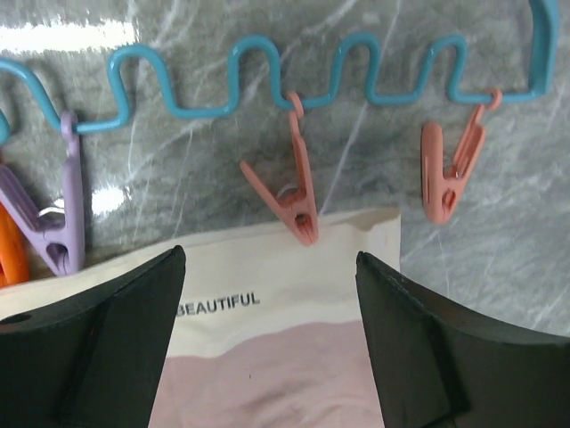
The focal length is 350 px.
From which side should air be blown at the purple clip at (58, 240) to move it toward the photo's middle, left or right?
=> left
If the purple clip at (58, 240) were turned to face the orange-pink clip at (296, 209), would it be facing to the left or right in the photo?
=> right
